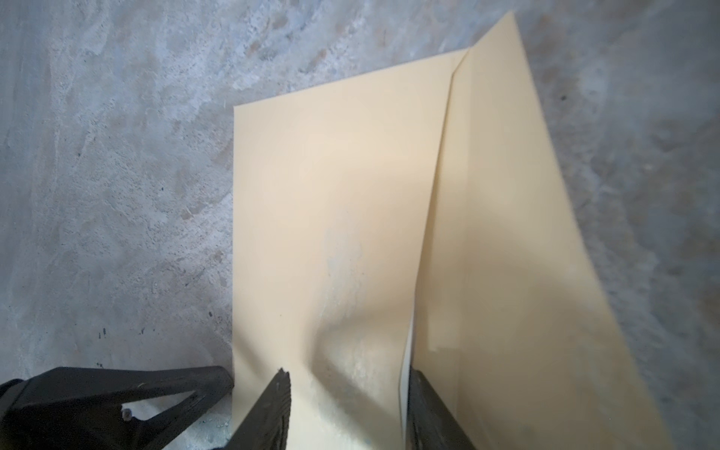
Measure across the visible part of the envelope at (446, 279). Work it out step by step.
Physical size ≈ 15.3 cm
Endpoints: (233, 352), (580, 234)
Apparent size = √((580 − 233)² + (352 − 234)²) = 367 px
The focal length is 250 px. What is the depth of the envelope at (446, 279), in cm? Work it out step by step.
Depth = focal length × physical size ÷ apparent size = 250 × 15.3 ÷ 367 = 10.4 cm
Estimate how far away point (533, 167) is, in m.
0.08
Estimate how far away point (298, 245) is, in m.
0.12
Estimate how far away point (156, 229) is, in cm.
16.1
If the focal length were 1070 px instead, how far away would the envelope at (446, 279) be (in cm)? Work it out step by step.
Depth = focal length × physical size ÷ apparent size = 1070 × 15.3 ÷ 367 = 44.6 cm
